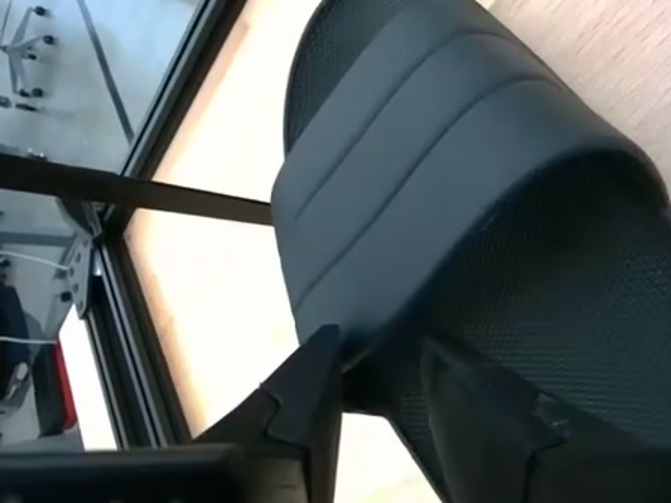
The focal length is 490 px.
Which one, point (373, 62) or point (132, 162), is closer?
point (373, 62)

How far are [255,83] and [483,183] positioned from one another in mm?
260

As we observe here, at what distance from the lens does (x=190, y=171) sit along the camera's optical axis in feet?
1.230

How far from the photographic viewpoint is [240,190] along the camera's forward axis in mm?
327

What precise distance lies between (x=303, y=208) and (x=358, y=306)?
0.034 metres

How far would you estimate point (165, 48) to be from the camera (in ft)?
7.502

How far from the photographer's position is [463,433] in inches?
3.14

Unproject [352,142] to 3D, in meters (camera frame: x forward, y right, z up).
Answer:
(0.124, 0.004, 0.027)

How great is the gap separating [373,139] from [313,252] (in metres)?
0.032

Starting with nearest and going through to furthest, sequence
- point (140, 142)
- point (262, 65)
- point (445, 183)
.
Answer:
point (445, 183)
point (262, 65)
point (140, 142)

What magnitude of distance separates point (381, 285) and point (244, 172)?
0.233 meters

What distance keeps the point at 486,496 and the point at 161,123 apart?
384 millimetres

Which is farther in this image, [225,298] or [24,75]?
[24,75]

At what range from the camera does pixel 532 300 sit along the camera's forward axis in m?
0.126

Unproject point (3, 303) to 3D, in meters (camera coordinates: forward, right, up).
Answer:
(2.160, -1.496, -0.233)

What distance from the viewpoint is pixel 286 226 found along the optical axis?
0.441ft

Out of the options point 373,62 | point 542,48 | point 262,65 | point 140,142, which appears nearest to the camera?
point 373,62

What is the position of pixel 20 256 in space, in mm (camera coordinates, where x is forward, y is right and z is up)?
(2708, -1778, -30)

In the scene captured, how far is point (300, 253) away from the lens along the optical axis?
0.129 meters

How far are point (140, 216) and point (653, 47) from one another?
1.275 feet

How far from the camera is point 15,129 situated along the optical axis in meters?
3.674

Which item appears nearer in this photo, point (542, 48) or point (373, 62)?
point (373, 62)

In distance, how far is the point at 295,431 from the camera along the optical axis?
6.2 centimetres
